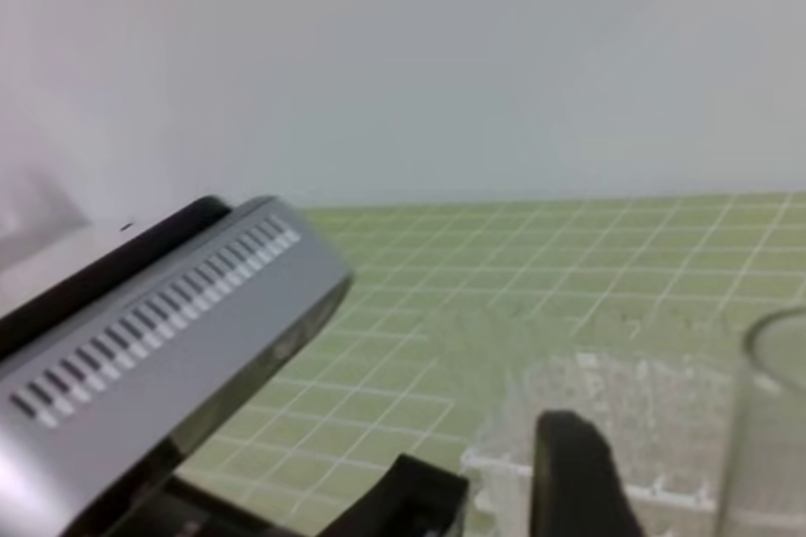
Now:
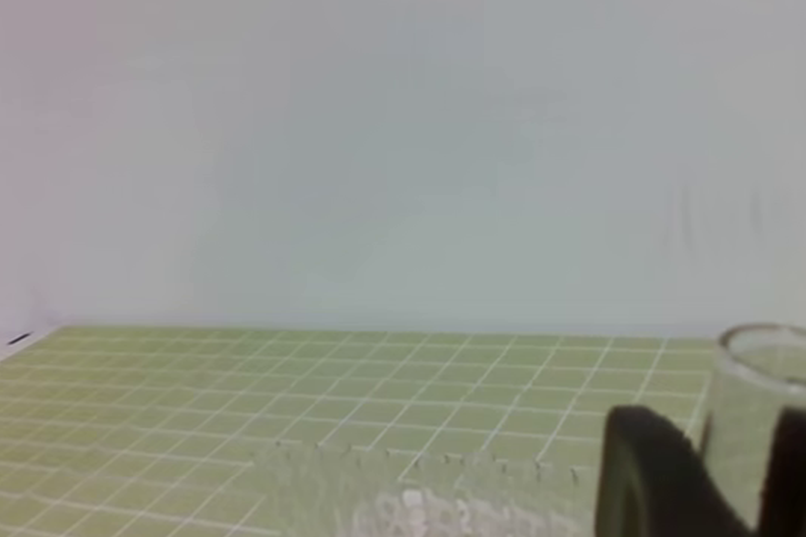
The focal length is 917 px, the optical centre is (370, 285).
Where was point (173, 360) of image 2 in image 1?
[329, 240]
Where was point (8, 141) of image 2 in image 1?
[157, 32]
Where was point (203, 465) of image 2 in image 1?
[366, 337]
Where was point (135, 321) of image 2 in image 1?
[289, 204]
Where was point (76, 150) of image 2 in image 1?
[222, 36]
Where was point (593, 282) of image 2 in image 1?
[769, 133]
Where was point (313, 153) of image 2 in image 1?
[459, 17]
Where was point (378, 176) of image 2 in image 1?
[529, 36]
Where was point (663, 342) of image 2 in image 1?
out of view
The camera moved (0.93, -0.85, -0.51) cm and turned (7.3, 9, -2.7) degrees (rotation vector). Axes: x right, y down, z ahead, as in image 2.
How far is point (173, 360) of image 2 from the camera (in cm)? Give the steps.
In image 1: (329, 240)
Lens distortion: small
Without the rotation = (329, 240) rotated by (-7.3, -9, 2.7) degrees = (182, 352)
Parallax in x = 182 − 173 = 9 px, too small to triangulate
Depth ≈ 102.8 cm
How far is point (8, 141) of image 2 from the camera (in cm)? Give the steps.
In image 1: (157, 32)
Lens distortion: small
Without the rotation = (157, 32) rotated by (-7.3, -9, 2.7) degrees = (16, 132)
Parallax in y = 132 − 141 = -9 px, too small to triangulate
Depth ≈ 113.5 cm
